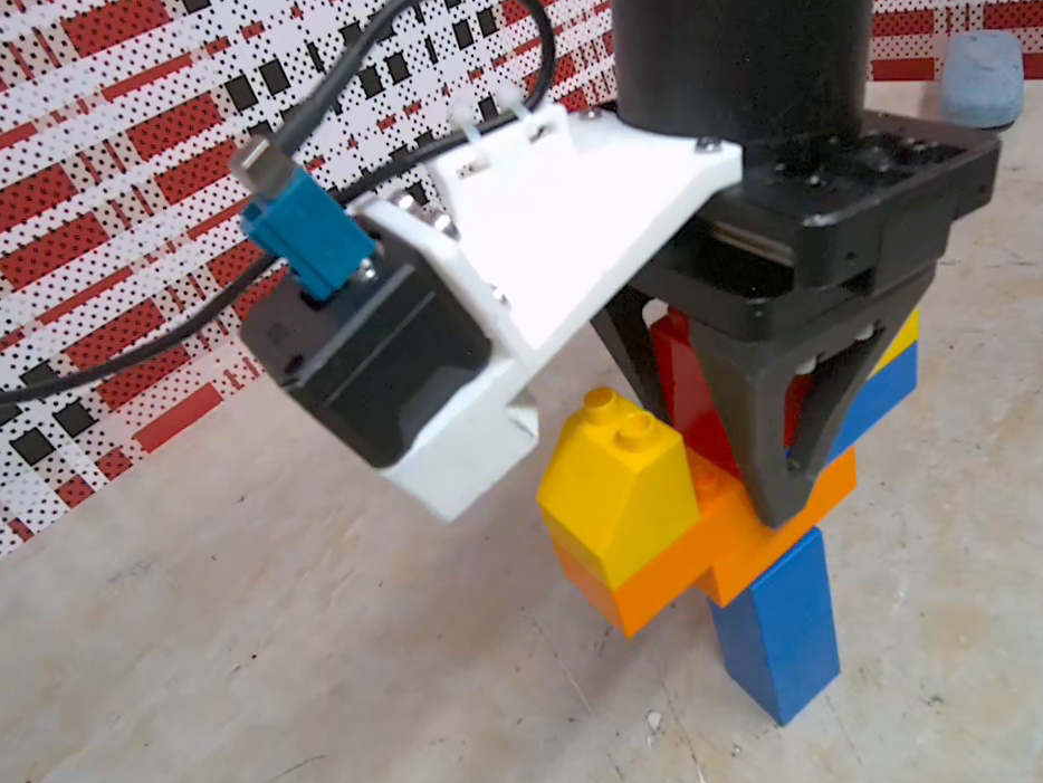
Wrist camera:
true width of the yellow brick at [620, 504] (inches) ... 1.5
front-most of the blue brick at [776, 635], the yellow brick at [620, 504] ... yellow brick
